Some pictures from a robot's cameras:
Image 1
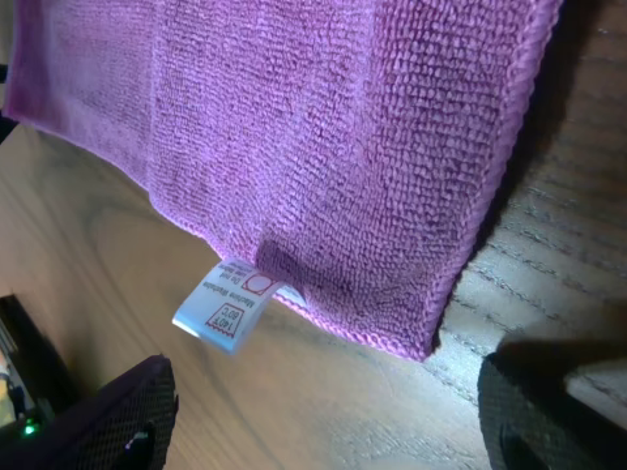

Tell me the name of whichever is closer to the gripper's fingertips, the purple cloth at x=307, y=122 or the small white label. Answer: The small white label
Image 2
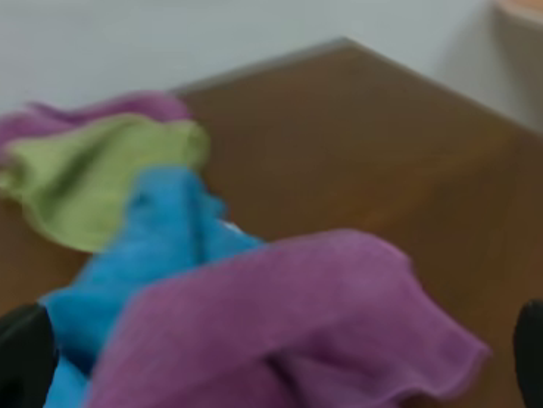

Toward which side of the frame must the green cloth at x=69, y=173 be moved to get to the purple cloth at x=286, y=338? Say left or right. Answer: Right
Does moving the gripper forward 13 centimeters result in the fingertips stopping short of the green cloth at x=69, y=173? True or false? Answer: True
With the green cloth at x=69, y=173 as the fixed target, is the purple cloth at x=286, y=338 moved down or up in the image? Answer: Up
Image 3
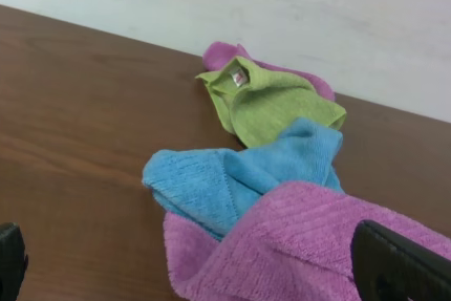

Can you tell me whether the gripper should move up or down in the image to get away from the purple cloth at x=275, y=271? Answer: Up
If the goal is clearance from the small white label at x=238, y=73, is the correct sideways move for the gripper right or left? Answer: Left
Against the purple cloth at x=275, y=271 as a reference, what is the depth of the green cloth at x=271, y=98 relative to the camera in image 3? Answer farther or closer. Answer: Farther
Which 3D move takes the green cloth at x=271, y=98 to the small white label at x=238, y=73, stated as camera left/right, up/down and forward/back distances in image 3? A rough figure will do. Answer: 4 centimeters left; 3 centimeters up; 2 centimeters forward
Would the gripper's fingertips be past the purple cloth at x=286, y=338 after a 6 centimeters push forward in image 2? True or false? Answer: False
